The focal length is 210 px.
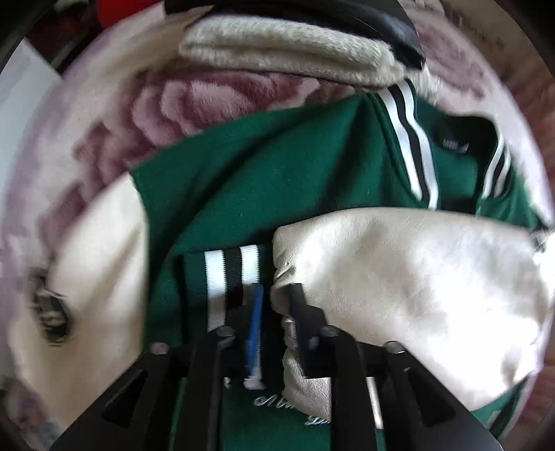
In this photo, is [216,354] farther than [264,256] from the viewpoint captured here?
No

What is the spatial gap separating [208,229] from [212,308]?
0.143ft

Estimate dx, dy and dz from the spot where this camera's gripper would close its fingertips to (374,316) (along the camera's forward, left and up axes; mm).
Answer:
(-34, -48, -5)

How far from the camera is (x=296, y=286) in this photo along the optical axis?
0.101m

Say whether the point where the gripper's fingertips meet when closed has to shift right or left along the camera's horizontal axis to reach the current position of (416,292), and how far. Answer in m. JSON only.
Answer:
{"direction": "right", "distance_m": 0.073}

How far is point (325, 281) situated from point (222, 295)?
54mm

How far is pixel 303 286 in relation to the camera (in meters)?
0.104

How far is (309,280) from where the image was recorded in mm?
107

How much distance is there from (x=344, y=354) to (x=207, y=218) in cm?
9.5

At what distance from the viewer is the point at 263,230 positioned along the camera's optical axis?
120mm

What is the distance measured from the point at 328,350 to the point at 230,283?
0.202ft

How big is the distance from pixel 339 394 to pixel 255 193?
104 millimetres

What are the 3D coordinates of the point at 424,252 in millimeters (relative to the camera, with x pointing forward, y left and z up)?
(101, -83, -10)

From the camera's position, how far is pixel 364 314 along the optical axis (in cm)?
9.6

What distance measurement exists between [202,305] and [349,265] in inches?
3.19

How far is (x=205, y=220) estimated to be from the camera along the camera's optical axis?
0.115 m

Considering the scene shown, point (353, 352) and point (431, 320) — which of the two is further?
point (431, 320)

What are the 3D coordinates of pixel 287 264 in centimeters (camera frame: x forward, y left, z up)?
(10.5, -0.4, -1.5)

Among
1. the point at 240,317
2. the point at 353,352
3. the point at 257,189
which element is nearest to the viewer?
the point at 353,352

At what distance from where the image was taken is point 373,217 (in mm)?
111

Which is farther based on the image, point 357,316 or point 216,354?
point 357,316

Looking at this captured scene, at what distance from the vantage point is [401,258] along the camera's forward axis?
101mm

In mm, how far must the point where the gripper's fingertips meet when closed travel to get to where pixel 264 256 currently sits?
31

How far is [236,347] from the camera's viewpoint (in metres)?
0.070

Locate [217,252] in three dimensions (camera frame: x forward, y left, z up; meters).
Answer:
(0.113, 0.033, -0.010)

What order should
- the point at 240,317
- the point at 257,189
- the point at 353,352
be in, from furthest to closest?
the point at 257,189
the point at 240,317
the point at 353,352
